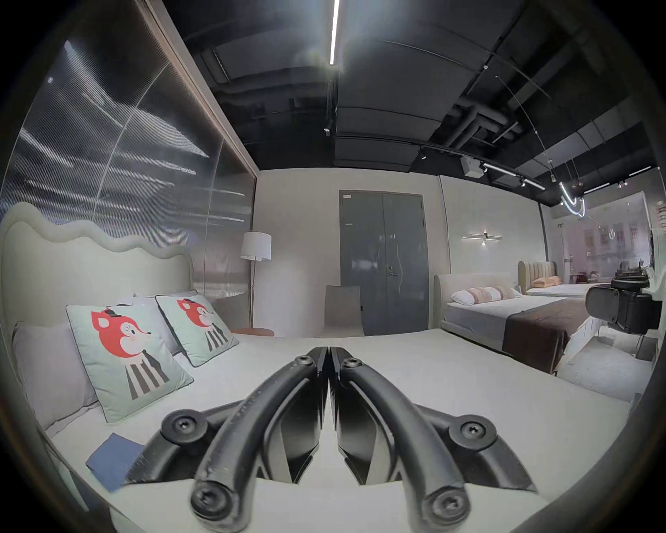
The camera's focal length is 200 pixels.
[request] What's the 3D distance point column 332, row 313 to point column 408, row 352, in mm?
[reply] 1125mm
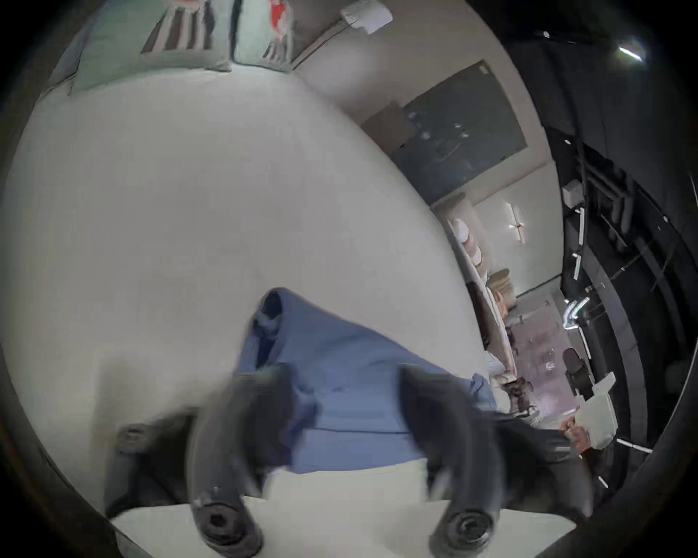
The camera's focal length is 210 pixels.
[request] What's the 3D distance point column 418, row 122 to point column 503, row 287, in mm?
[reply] 4171mm
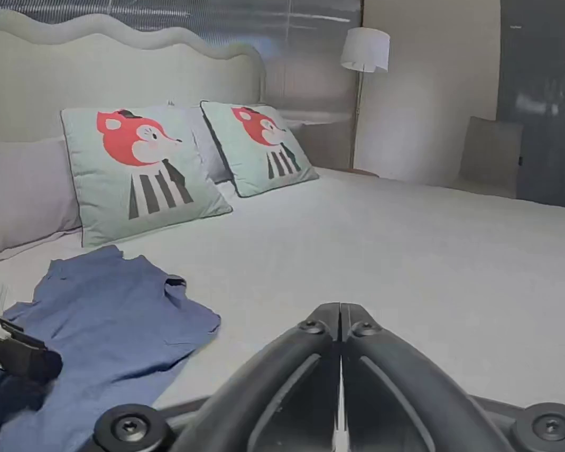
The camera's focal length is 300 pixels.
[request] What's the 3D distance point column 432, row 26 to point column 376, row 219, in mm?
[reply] 2446mm
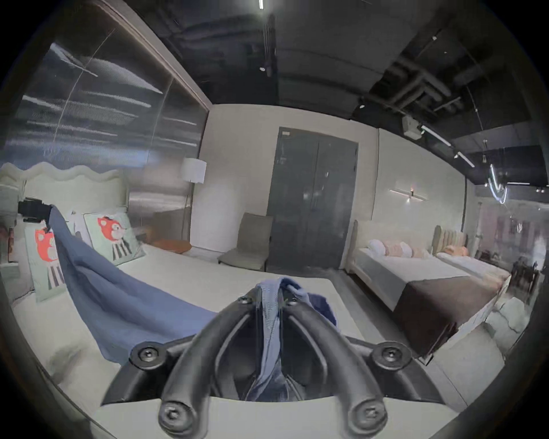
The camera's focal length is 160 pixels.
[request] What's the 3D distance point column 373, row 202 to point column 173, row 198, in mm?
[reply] 3334mm
